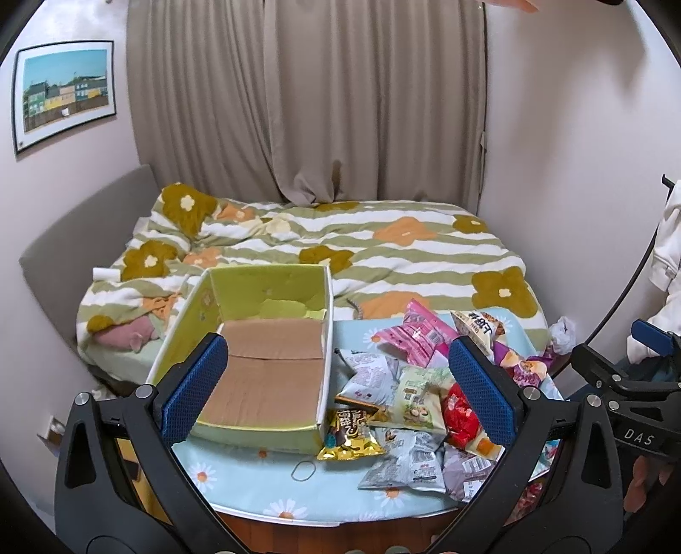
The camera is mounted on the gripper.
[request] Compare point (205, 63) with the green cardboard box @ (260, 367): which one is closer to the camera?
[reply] the green cardboard box @ (260, 367)
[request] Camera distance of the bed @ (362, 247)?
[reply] 111.6 cm
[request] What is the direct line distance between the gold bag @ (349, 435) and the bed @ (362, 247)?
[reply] 88.1 cm
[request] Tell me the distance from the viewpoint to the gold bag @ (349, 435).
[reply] 29.2 cm
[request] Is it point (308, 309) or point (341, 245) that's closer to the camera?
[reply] point (308, 309)
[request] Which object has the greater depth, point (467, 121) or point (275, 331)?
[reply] point (467, 121)
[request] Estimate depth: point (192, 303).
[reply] 41.2 cm
